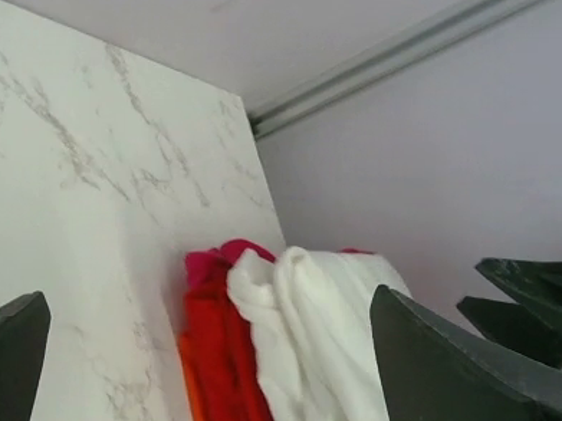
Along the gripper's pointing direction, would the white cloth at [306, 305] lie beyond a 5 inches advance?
No.

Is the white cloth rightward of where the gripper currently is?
Yes.

